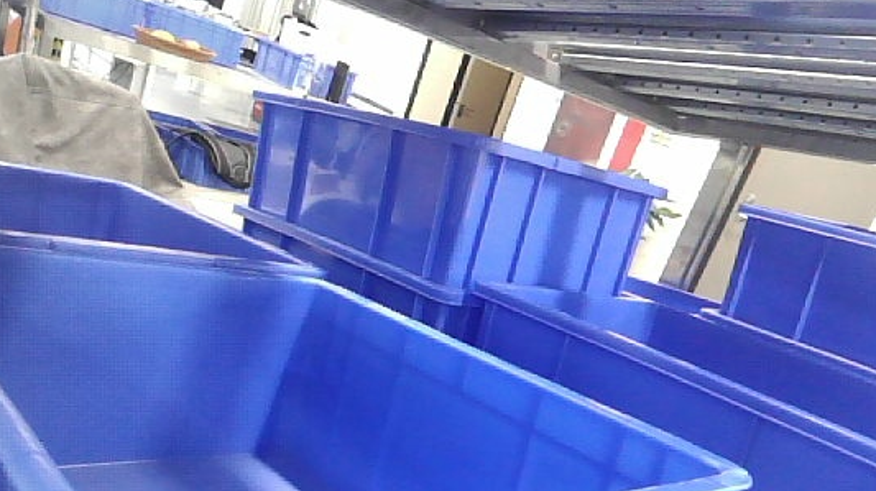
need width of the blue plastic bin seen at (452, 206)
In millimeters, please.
153
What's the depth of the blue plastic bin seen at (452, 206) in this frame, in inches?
32.4
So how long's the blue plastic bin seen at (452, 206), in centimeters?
48.1
